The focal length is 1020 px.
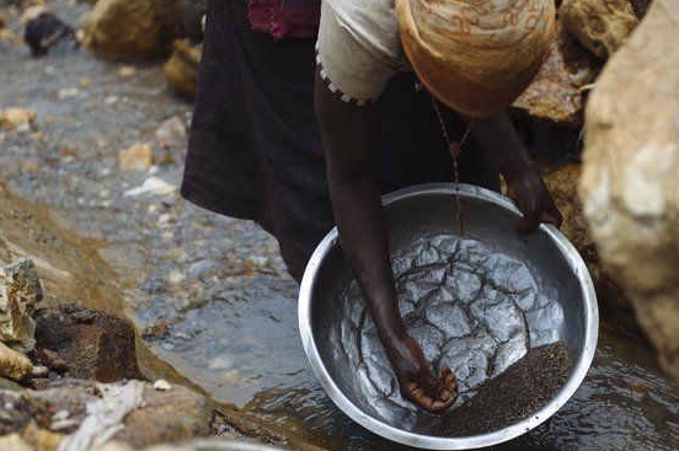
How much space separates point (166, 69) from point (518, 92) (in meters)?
3.72

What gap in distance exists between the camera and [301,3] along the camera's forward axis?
295 centimetres

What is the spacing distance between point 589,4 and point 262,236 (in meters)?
1.71

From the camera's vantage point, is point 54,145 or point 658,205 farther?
point 54,145

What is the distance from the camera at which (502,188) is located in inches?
158

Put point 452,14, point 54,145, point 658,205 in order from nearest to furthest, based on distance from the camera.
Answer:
point 658,205 → point 452,14 → point 54,145

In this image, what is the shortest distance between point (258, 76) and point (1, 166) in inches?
92.0

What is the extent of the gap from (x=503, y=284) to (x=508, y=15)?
1.32 m

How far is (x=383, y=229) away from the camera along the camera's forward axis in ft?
9.59

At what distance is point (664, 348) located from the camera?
1759mm

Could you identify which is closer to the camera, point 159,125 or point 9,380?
point 9,380

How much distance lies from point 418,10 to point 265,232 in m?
2.46

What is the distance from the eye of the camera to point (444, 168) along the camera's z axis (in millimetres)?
3388

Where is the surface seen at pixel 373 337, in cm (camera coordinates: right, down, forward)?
(11, 36, 324)

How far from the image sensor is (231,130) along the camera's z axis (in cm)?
362

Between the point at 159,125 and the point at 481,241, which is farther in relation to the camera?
the point at 159,125

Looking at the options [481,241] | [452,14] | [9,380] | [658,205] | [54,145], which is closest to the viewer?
[658,205]

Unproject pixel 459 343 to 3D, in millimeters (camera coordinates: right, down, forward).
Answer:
(377, 371, 3190)

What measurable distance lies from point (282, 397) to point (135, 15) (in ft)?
10.4

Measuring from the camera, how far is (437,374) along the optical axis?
3.12m

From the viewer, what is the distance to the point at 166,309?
4120 millimetres

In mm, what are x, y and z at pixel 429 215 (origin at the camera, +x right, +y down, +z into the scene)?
(297, -32, 3339)

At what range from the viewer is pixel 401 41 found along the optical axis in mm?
2286
